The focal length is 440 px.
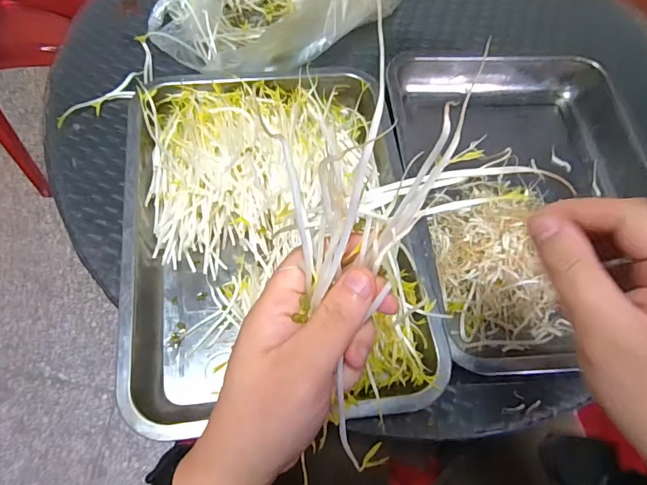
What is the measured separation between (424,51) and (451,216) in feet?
0.847

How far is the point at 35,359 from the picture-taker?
961 millimetres

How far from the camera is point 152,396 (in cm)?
34.7

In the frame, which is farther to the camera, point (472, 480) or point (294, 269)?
point (472, 480)

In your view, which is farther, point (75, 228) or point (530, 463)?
point (530, 463)

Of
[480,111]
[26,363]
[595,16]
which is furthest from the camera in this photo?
[26,363]

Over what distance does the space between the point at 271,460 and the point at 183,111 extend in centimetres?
33.9

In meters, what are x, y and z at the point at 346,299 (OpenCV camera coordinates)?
(0.011, 0.029, 0.225)

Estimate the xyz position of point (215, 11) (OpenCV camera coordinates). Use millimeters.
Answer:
(-126, -267, 504)

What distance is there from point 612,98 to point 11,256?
1216mm

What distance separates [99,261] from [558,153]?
0.501 meters

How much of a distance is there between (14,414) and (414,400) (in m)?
0.971

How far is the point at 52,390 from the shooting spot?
0.942 meters

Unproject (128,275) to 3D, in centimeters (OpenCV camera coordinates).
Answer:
(-16.4, 2.8, 36.1)

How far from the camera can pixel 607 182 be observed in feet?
1.626

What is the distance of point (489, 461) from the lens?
48.9 centimetres

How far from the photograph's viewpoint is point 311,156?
410 millimetres

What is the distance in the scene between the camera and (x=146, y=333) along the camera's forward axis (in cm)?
35.8

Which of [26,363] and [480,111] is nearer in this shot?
[480,111]

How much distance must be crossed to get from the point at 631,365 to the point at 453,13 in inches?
22.24

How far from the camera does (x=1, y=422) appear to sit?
905 millimetres

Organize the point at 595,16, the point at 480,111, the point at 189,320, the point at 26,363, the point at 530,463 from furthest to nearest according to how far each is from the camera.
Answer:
the point at 26,363 > the point at 595,16 > the point at 480,111 > the point at 530,463 > the point at 189,320

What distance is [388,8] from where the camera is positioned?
0.568 m
